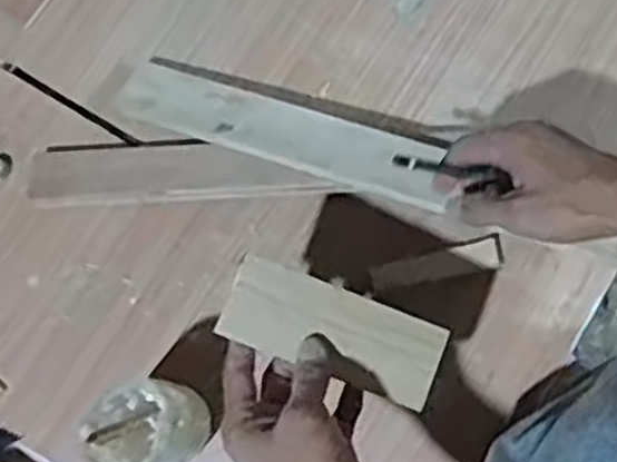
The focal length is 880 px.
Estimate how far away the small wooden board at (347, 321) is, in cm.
54.5
